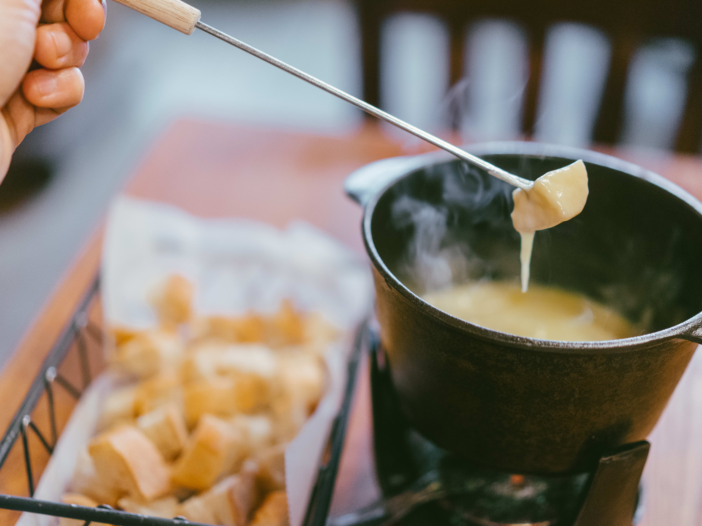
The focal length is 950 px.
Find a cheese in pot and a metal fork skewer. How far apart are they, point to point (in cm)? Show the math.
Cheese in pot: at (531, 311), depth ≈ 47.1 cm
Metal fork skewer: at (369, 108), depth ≈ 36.2 cm
Difference across the image ≈ 11.7 cm
Depth difference = 47.1 - 36.2 = 10.9 cm
Straight-line distance = sqrt(difference across the image^2 + depth difference^2) = sqrt(11.7^2 + 10.9^2) = 16.0 cm
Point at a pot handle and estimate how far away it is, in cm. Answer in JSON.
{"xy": [378, 176], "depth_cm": 43.4}
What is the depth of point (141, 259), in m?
0.544
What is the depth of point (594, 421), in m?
0.355
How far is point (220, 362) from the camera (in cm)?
48.3
